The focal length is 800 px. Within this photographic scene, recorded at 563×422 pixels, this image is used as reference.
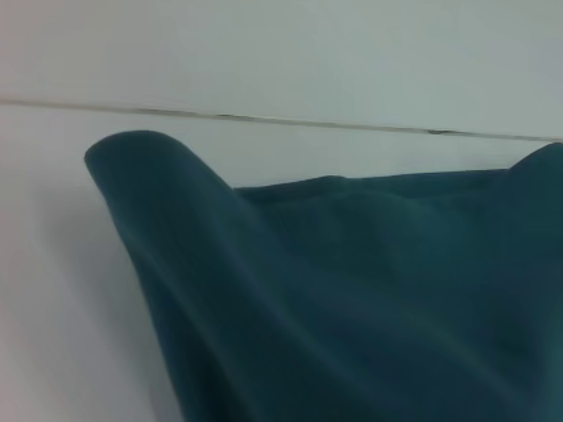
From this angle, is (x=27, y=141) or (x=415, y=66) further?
(x=415, y=66)

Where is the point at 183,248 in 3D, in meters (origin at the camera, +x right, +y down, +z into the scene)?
(-0.027, 0.010, 0.220)

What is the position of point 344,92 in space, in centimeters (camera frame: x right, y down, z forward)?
(2.9, -5.4, 36.4)

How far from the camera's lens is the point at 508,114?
1.353 ft

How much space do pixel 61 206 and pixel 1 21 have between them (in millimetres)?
86

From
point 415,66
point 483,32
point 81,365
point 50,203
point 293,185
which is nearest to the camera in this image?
point 81,365

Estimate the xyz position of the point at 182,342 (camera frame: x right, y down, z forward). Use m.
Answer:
(-0.027, 0.036, 0.223)

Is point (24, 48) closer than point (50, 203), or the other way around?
point (50, 203)

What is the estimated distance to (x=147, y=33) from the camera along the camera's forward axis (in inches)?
13.08

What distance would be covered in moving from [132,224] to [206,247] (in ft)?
0.08

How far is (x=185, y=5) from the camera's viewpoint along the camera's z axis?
355mm

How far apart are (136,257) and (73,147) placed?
61 millimetres

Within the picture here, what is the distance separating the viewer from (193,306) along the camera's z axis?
0.21m

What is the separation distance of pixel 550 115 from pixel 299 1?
0.15m

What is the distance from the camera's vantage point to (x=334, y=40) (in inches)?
15.30

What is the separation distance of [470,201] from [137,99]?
0.13 meters

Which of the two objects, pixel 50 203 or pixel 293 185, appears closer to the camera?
pixel 50 203

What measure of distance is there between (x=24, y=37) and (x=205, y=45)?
75 mm

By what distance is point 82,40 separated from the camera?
31.3cm

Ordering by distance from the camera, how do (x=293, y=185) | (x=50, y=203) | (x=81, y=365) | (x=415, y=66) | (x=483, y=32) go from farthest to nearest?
(x=483, y=32), (x=415, y=66), (x=293, y=185), (x=50, y=203), (x=81, y=365)

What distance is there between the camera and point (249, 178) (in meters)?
0.30

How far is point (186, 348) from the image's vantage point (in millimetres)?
222

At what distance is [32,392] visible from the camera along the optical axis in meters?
0.22
